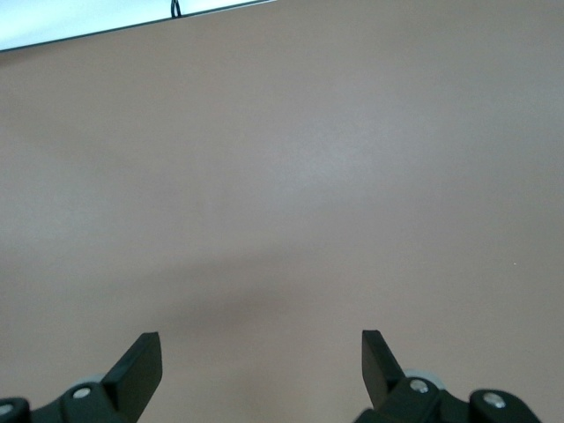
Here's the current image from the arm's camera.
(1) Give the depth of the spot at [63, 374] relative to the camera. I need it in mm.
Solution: 680
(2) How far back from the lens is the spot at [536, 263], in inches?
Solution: 25.6
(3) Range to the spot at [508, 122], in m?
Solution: 0.639
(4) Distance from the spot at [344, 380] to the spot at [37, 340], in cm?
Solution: 61.8
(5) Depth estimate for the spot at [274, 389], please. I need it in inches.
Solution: 26.4
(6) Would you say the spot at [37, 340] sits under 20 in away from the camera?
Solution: No.
